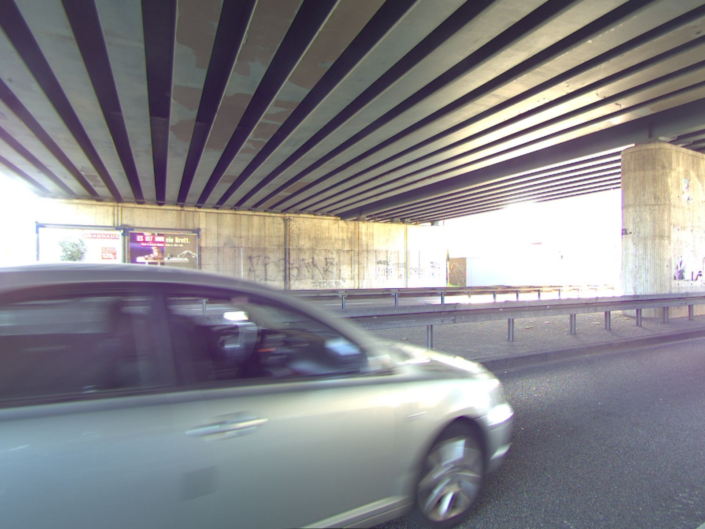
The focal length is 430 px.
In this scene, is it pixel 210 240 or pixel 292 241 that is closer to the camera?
pixel 210 240

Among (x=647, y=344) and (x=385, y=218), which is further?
(x=385, y=218)

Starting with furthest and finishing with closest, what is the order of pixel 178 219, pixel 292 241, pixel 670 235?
pixel 292 241 > pixel 178 219 > pixel 670 235

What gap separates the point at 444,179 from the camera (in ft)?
72.6

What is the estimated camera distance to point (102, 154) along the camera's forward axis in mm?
14236

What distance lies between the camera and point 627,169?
12.7 m

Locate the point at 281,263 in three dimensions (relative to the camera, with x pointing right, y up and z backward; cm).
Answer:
(-452, 7, -2734)

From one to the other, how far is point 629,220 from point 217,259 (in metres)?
20.1

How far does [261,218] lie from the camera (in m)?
26.6

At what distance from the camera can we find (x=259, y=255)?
26.5 metres

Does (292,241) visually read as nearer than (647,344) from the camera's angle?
No

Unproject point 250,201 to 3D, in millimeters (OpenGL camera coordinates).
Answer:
(-5977, 3552, -25282)

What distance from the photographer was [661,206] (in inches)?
489

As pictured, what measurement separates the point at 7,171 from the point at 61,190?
4414mm

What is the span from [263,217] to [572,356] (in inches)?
861

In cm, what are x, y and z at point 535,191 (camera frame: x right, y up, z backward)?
(949, 361, -2296)

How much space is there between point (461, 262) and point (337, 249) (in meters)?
12.9

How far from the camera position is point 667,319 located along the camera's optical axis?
11.3 meters

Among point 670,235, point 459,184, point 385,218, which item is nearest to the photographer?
point 670,235

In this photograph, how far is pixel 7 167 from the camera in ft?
52.6

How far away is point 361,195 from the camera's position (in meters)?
25.1

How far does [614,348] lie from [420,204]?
2002 centimetres

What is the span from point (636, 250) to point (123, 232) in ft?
73.4
